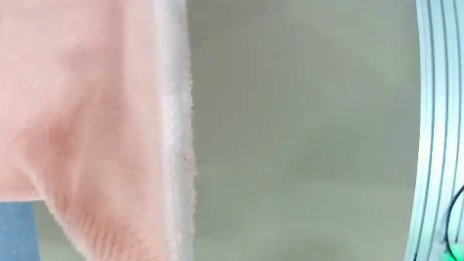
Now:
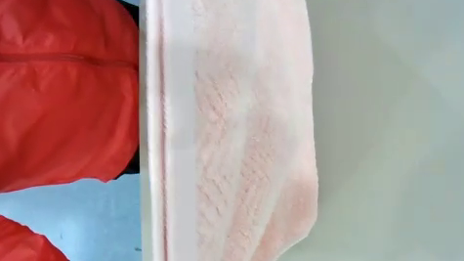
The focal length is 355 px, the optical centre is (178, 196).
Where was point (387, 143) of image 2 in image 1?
[304, 116]
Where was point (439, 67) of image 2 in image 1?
[361, 34]
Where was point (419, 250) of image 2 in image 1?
[346, 229]
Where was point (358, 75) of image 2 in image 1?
[269, 44]
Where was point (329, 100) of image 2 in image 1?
[237, 72]
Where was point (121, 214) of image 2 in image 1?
[21, 210]
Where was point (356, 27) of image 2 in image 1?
out of view
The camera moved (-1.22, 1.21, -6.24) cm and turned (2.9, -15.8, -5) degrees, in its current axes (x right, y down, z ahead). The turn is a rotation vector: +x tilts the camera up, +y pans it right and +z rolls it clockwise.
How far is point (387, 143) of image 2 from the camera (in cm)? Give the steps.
Same point in image 1: (304, 116)
Lens distortion: too large to triangulate
Estimated depth ≈ 43.9 cm
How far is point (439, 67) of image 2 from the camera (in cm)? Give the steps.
Same point in image 1: (361, 34)
Lens distortion: too large to triangulate
Estimated depth ≈ 37.6 cm
